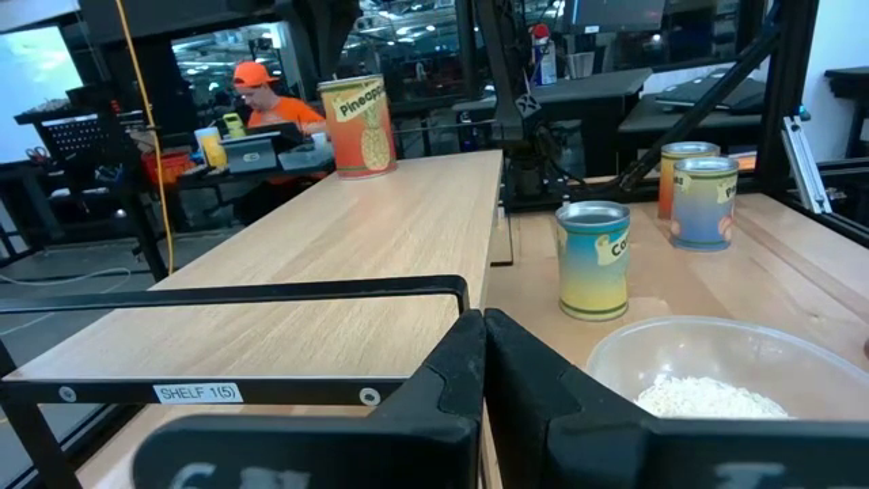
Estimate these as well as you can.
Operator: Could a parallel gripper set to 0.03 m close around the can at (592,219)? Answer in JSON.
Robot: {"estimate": false}
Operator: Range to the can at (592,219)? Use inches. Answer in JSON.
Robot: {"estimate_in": 15.8}
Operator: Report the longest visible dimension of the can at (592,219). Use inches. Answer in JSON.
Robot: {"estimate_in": 4.5}
